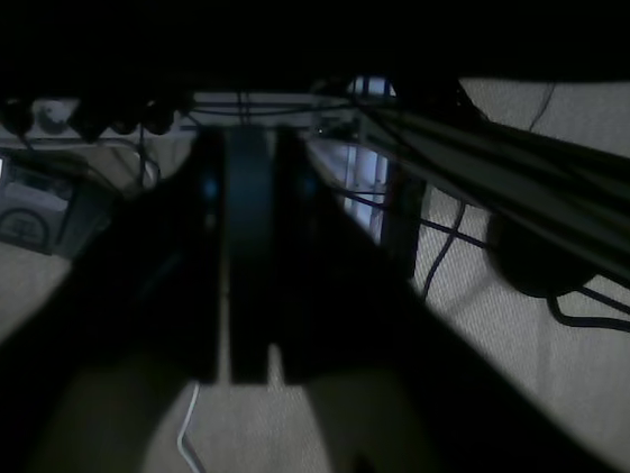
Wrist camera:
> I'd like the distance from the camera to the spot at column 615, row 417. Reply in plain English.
110.3 centimeters.
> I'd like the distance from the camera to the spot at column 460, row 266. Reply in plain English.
94.3 centimeters.
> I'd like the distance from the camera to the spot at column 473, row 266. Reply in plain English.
94.6 centimeters.
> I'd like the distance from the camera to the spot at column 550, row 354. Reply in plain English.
103.3 centimeters.
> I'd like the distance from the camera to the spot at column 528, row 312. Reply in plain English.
99.5 centimeters.
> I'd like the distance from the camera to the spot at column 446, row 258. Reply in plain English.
93.4 centimeters.
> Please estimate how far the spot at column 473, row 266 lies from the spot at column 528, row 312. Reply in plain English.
Close to 12.8 centimeters.
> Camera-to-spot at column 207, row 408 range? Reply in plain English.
It's 96.0 centimeters away.
